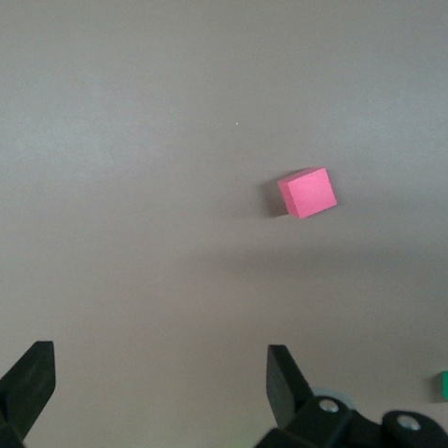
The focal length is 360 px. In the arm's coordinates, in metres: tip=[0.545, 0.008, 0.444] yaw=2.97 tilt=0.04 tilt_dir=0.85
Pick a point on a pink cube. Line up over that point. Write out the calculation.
Pink cube: pixel (306, 190)
Spot straight below the gripper: (184, 231)
Error right in the picture: about 0.184 m
Error up in the picture: about 0.065 m
Picture right, in the arm's axes = (cos(yaw), sin(yaw)) = (cos(2.97), sin(2.97)) = (-0.985, 0.171)
Picture up, in the arm's axes = (-sin(yaw), cos(yaw)) = (-0.171, -0.985)
Move = error right * picture right + error up * picture up = 0.184 * (-0.985, 0.171) + 0.065 * (-0.171, -0.985) = (-0.192, -0.033) m
Target = tip + move = (0.545, 0.008) + (-0.192, -0.033) = (0.353, -0.025) m
Length of the move = sqrt((-0.192)^2 + (-0.033)^2) = 0.195 m
Lined up to begin with (within 0.02 m)? 0.195 >= 0.02, so no
